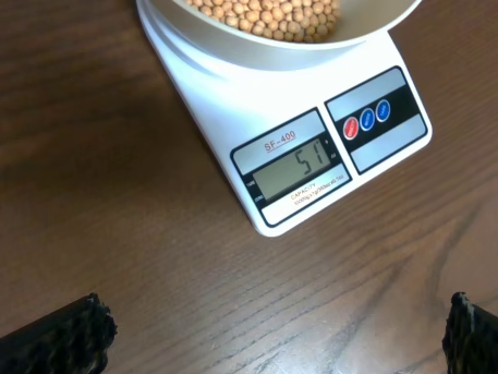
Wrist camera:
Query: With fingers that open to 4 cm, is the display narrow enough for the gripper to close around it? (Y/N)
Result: Y
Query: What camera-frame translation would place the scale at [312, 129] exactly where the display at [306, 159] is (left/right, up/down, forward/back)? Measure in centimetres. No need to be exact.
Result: Left 0 cm, down 2 cm, back 0 cm
